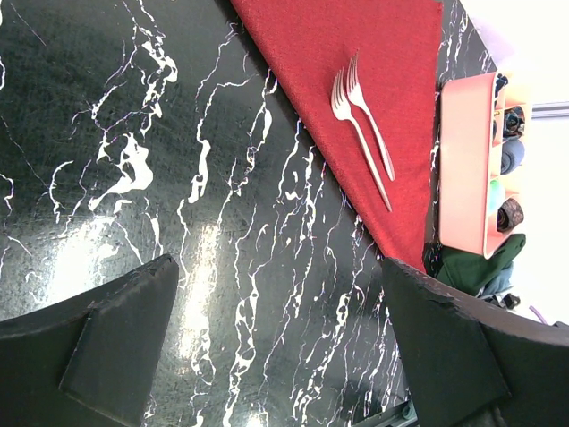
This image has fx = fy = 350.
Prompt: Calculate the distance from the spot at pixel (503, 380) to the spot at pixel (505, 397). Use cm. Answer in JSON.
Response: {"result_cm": 0.3}

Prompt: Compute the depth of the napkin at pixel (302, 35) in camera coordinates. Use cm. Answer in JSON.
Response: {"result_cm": 33.5}

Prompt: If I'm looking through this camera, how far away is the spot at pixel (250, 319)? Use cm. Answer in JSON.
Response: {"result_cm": 34.5}

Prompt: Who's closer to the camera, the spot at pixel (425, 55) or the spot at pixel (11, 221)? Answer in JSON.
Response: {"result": "spot at pixel (11, 221)"}

